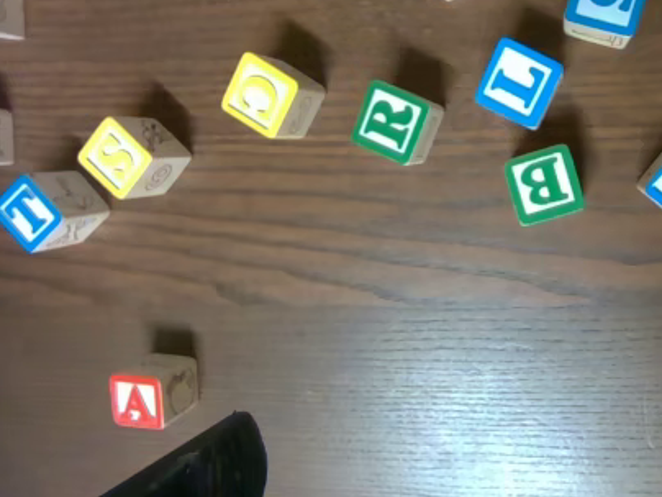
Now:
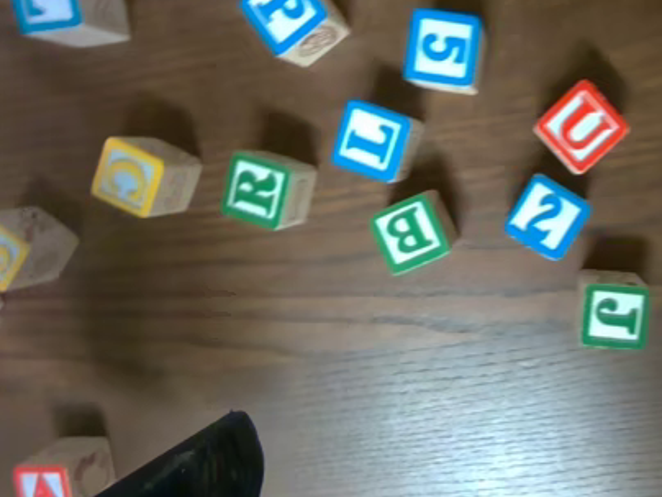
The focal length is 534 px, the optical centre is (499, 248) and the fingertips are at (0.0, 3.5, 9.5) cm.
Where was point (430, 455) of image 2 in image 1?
[517, 416]
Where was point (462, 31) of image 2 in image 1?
out of view
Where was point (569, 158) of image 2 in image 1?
out of view
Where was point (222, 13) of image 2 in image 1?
out of view
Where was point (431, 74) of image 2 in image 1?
[593, 19]
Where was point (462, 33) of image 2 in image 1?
out of view
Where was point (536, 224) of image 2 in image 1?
out of view
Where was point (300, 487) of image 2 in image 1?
[381, 432]
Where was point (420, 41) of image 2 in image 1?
out of view
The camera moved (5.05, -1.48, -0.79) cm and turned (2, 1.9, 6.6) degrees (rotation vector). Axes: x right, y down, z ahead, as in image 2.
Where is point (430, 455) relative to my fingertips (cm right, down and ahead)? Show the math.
Match in image 1: (517, 416)
Lens distortion: small
With the camera's turn undone = (517, 416) rotated by (-2, -1.9, -6.6) degrees = (520, 434)
Shift in x = 520 - 430 = 90 px
Pixels from centre = 520 - 499 = 21 px
Depth = (focal length · move right - pixels from centre · move ahead) / shift = (534 · 5.05 - 21 · (-0.79)) / 90 = (2696.7 - (-16.59)) / 90 = 2713.29 / 90 = 30.1 cm
Right of the camera = (x - centre x) · depth / focal length = (430 - 499) · 30.1 / 534 = -3.9 cm
Down from the camera = (y - centre y) · depth / focal length = (455 - 248) · 30.1 / 534 = 11.7 cm
Offset = (right, down, depth) - fingertips = (-3.9, 11.7, 30.1) - (0.0, 3.5, 9.5) = (-3.9, 8.2, 20.6) cm
Would closing now pinch that exact spot? no
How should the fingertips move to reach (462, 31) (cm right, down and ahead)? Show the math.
Match in image 1: out of view, so can't triangulate
Estimated depth ≈ 22.9 cm
Right of the camera = (x - centre x) · depth / focal length = (462 - 499) · 22.9 / 534 = -1.6 cm
Down from the camera = (y - centre y) · depth / focal length = (31 - 248) · 22.9 / 534 = -9.3 cm
Offset = (right, down, depth) - fingertips = (-1.6, -9.3, 22.9) - (0.0, 3.5, 9.5) = (-1.6, -12.8, 13.4) cm
Would closing now pinch that exact spot? no
